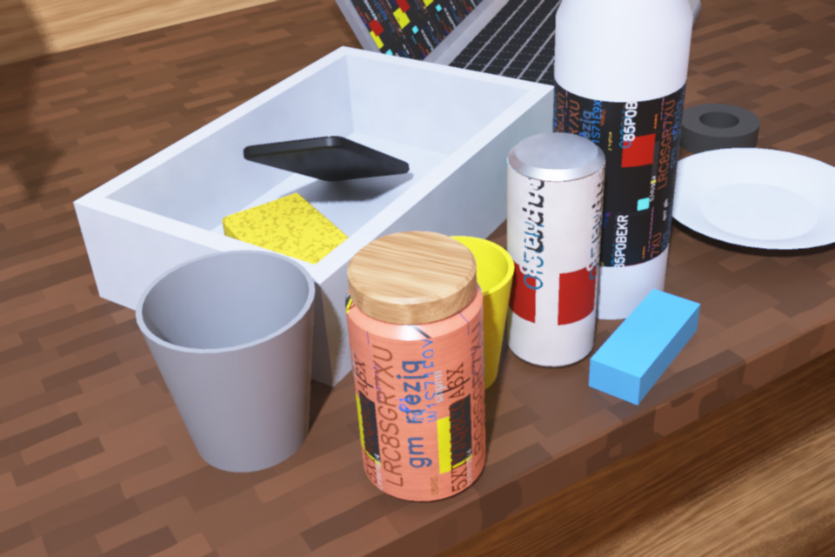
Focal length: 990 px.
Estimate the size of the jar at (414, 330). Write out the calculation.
True span ≈ 13.7 cm
Endpoints: (411, 231), (421, 500)
Span in pixels = √((421 − 411)² + (500 − 231)²) = 269 px
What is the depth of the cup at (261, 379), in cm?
53.8
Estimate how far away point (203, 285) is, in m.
0.548
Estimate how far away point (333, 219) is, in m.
0.749
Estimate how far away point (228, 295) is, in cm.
55.6
